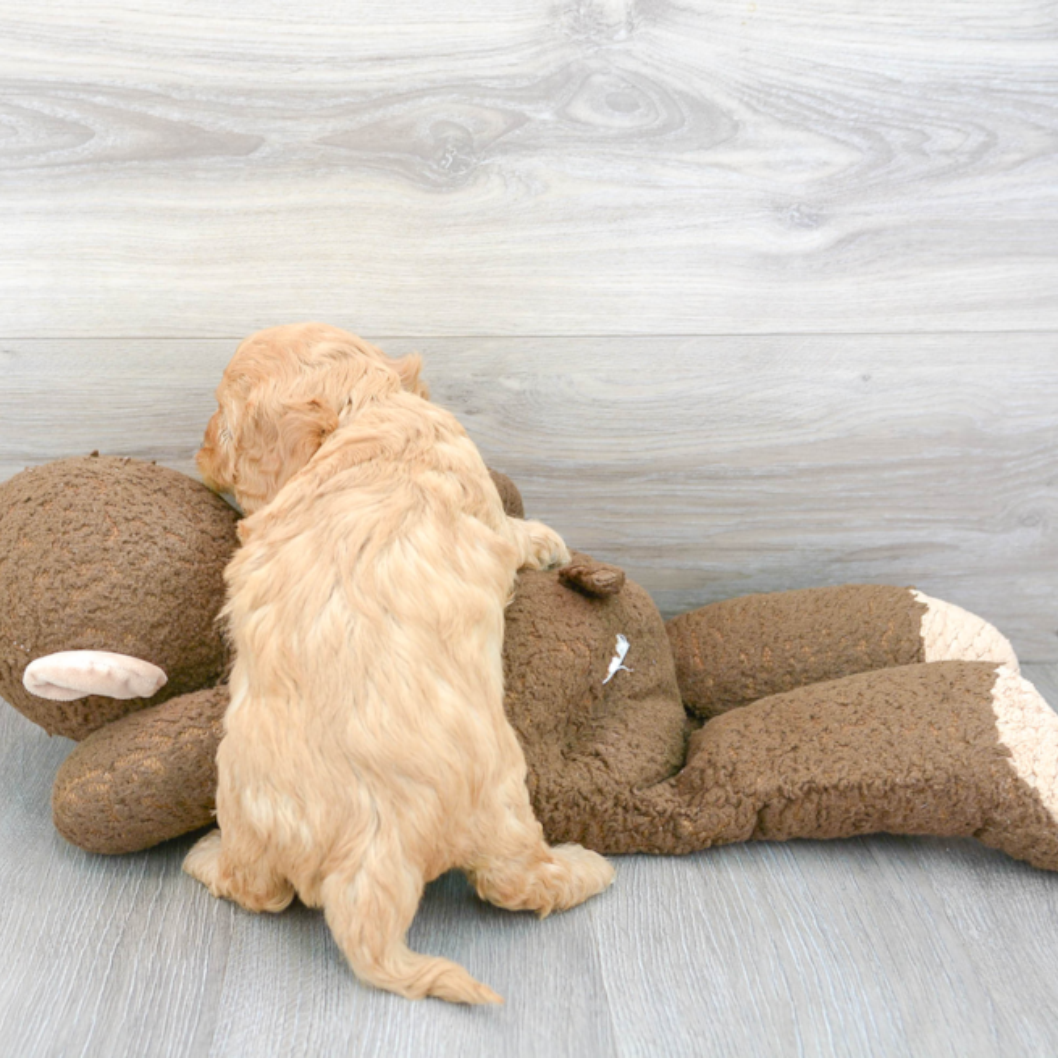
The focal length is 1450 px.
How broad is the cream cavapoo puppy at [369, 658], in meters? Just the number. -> 0.153
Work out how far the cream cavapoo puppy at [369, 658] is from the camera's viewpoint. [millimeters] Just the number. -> 608
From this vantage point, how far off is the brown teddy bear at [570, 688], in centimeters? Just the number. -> 69.6
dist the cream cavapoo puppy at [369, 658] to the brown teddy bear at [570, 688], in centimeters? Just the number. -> 13.2
